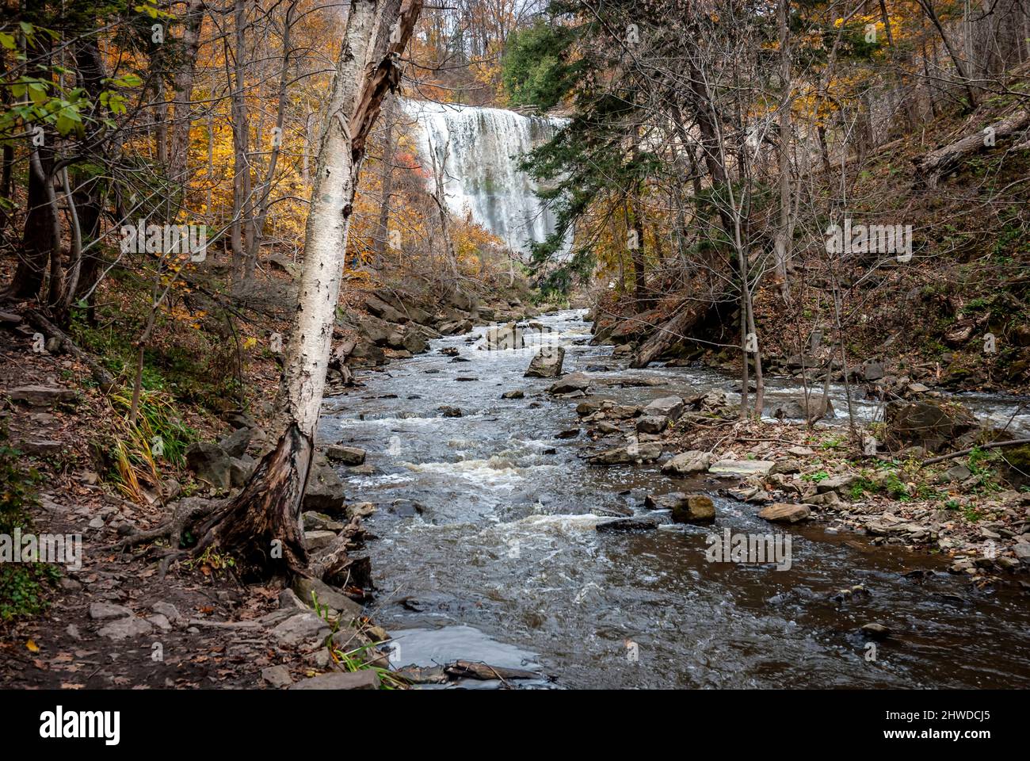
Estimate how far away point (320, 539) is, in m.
5.672
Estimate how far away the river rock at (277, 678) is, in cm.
317.4
